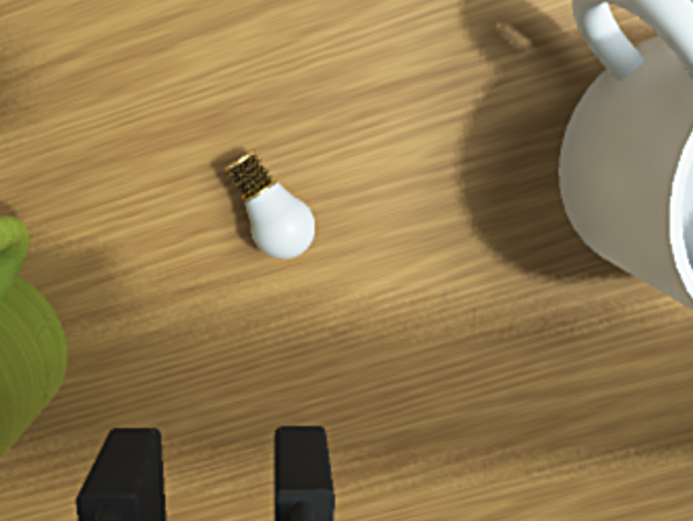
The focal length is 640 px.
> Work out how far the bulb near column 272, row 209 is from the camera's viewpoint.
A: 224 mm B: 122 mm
A
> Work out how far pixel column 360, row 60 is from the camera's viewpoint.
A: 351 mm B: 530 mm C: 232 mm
C
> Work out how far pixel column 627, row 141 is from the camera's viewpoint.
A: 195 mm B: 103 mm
A
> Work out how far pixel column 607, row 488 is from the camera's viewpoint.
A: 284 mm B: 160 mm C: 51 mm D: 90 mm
A
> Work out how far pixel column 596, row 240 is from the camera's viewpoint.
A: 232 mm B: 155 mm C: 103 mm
A
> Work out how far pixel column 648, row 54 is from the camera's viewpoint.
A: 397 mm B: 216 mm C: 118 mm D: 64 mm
B
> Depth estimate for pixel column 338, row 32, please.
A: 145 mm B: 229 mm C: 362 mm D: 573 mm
B
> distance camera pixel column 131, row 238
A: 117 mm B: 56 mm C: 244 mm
C
